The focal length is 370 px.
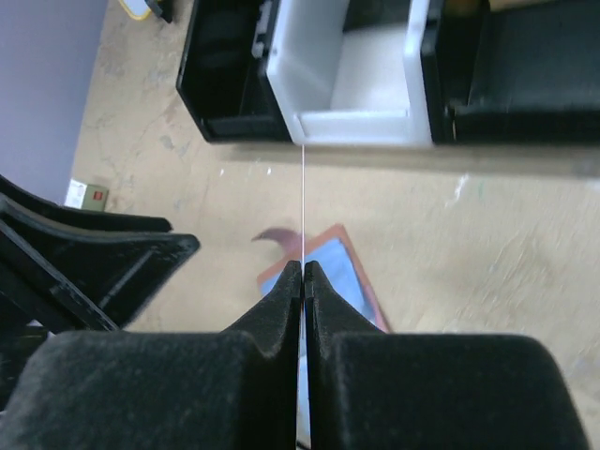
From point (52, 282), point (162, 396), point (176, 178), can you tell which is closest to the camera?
point (162, 396)

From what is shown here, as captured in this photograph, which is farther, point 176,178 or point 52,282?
point 176,178

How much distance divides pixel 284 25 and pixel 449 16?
0.122m

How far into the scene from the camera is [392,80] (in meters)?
0.302

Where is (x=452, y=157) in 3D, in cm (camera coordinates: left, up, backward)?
(-10.8, 5.3, -27.0)

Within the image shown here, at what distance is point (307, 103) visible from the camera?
0.308m

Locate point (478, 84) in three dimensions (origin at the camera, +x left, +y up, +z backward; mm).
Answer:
(-123, 103, -260)

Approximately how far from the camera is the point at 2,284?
183mm

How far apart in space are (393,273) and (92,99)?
0.625m

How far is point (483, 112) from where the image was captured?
21.9 cm

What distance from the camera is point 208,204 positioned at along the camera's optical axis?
1.383 ft

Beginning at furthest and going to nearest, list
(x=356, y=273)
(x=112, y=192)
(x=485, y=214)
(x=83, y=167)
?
(x=83, y=167) > (x=112, y=192) > (x=356, y=273) > (x=485, y=214)

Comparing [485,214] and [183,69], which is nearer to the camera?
[485,214]

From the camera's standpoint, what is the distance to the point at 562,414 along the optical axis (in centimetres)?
3.0

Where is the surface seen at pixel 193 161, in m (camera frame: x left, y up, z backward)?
(0.137, 0.083, -0.447)

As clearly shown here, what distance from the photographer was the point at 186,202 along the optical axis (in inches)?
17.56

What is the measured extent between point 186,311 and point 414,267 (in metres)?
0.271

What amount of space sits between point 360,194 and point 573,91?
0.518ft

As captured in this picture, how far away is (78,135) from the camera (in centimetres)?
68.1

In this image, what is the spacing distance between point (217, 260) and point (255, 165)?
4.36 inches

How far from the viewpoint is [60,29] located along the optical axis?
2.076ft

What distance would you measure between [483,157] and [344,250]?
0.127 metres

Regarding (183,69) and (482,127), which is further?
(183,69)
